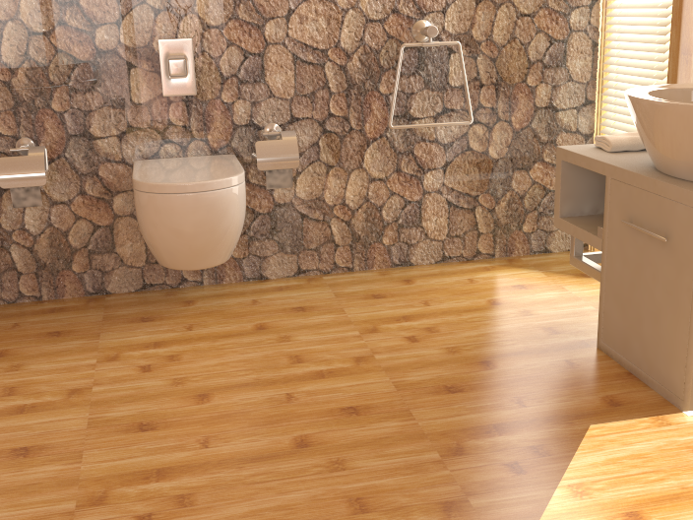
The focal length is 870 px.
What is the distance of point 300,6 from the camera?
3.15 m

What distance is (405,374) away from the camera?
8.29 feet

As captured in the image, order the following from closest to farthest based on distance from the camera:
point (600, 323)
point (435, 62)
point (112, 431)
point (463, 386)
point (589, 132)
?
point (112, 431), point (463, 386), point (600, 323), point (435, 62), point (589, 132)

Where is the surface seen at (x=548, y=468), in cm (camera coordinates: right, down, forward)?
(46, 48, 200)

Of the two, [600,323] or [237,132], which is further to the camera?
[237,132]

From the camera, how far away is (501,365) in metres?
2.56

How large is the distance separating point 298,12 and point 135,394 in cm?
152

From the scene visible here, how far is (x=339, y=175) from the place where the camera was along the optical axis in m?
3.36

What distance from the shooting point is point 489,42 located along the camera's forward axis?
3341mm

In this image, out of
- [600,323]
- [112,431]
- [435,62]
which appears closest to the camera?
[112,431]

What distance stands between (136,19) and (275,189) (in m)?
0.79

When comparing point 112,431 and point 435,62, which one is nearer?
point 112,431

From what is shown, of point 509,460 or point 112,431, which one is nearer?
point 509,460

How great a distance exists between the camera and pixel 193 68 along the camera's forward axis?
123 inches

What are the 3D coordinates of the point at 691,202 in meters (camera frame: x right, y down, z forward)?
(0.84, -0.14, 2.13)

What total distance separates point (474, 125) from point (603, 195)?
2.37 ft

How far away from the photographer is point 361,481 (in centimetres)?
197

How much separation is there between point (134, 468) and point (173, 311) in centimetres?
110

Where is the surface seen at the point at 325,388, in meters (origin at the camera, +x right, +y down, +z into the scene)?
(-0.06, 0.36, 2.45)

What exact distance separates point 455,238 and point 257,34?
1.12 metres

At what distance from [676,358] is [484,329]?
0.72m

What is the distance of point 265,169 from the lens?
314 cm

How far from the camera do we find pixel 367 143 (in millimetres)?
3346
